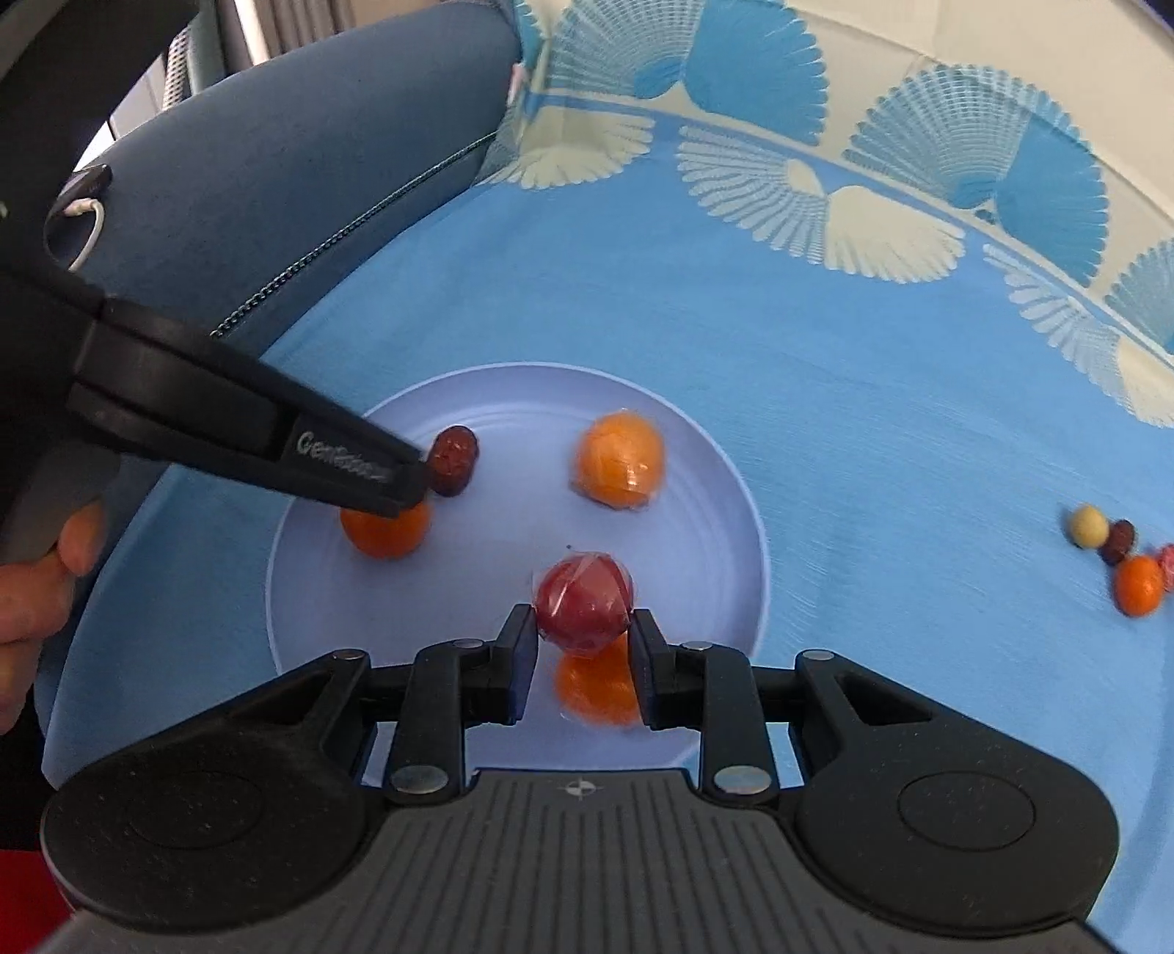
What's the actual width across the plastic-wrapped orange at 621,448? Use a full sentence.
The plastic-wrapped orange at 621,448 has a width of 0.037 m.
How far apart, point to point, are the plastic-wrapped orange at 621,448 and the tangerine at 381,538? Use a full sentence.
The 3D distance between the plastic-wrapped orange at 621,448 and the tangerine at 381,538 comes to 0.104 m.
